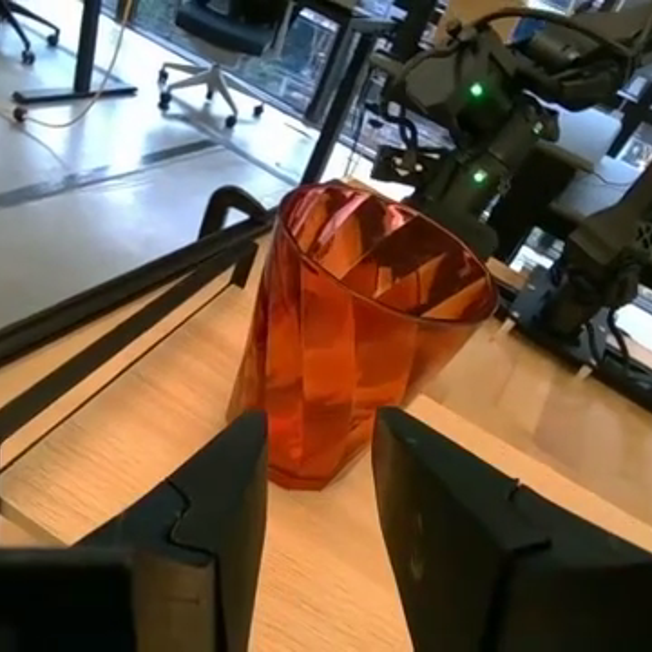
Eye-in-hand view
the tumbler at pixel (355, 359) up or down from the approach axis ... Down
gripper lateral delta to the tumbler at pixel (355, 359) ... Right 2.2 cm
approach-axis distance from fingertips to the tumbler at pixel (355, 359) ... 9.8 cm
